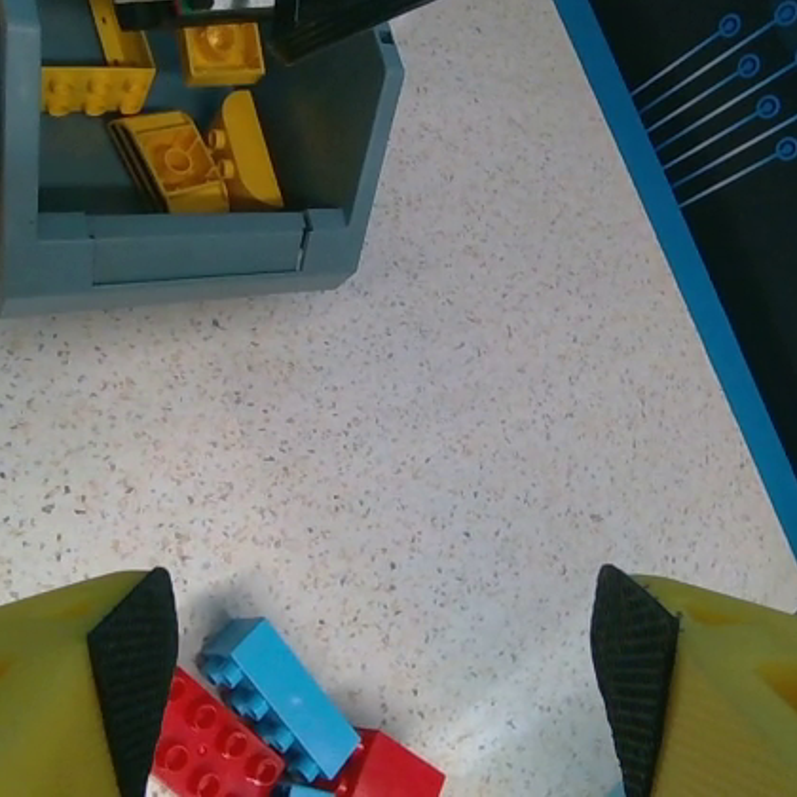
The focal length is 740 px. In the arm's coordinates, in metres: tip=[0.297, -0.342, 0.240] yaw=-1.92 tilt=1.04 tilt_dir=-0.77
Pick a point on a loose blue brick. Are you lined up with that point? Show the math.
Loose blue brick: pixel (270, 691)
Where the gripper would land if it went straight down: (31, 650)
Error right in the image ≈ 0.081 m
Error up in the image ≈ -0.012 m
Image right, in the arm's axes = (cos(yaw), sin(yaw)) = (cos(-1.92), sin(-1.92)) = (-0.342, -0.940)
Image up, in the arm's axes = (-sin(yaw), cos(yaw)) = (0.940, -0.342)
Move = error right × image right + error up × image up = 0.081 × (-0.342, -0.940) + (-0.012) × (0.940, -0.342) = (-0.039, -0.072) m
New position = tip + move = (0.297, -0.342) + (-0.039, -0.072) = (0.258, -0.414) m
Length of the move = √((-0.039)² + (-0.072)²) = 0.082 m
Lined up (within 0.02 m)? 0.082 ≥ 0.02, so no
